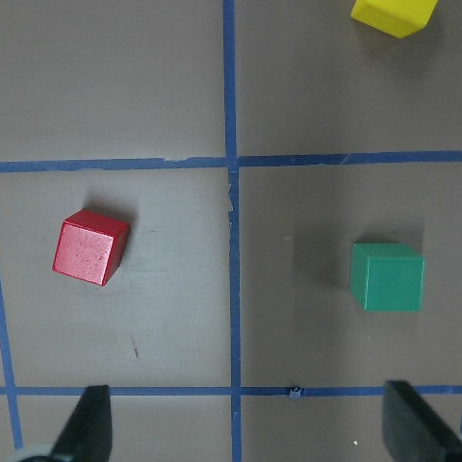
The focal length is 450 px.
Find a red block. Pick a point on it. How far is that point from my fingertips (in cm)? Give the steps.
Where the fingertips would meet: pixel (243, 392), depth ≈ 16.0 cm
Red block: pixel (91, 240), depth ≈ 38.4 cm
Forward = object depth − fingertip depth = 38.4 − 16.0 = 22.4 cm
Right of the fingertips ≈ -11.3 cm
Down from the fingertips ≈ -5.1 cm
Total distance = √(forward² + right² + down²) = √(22.4² + (-11.3)² + (-5.1)²) = 25.6 cm
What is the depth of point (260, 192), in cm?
41.8
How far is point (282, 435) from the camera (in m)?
0.477
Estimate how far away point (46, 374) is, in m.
0.472
